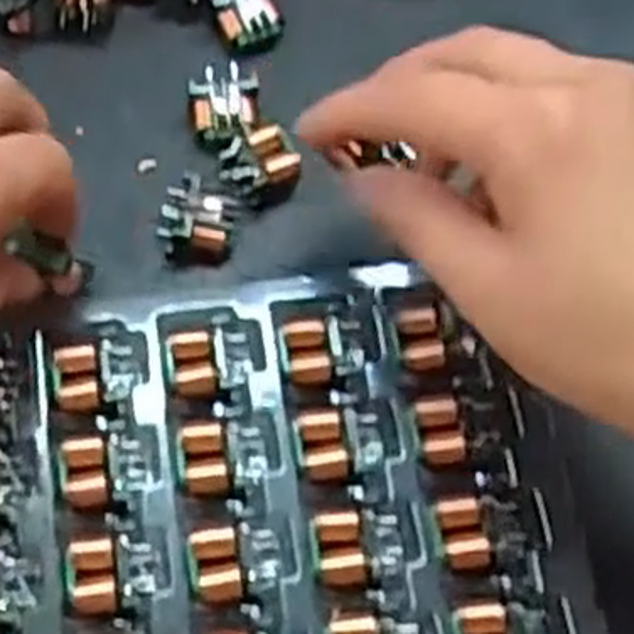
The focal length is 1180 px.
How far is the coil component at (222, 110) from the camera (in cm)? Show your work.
Edge pixels: (213, 64), (213, 149)
Actual size ≈ 2.7 cm
Apparent size = 149 − 64 = 85 px
Depth = focal length × actual size ÷ apparent size = 1180 × 2.7 ÷ 85 = 37.5 cm
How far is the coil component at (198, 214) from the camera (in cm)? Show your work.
Edge pixels: (191, 174), (191, 266)
Actual size ≈ 2.8 cm
Apparent size = 266 − 174 = 92 px
Depth = focal length × actual size ÷ apparent size = 1180 × 2.8 ÷ 92 = 35.9 cm
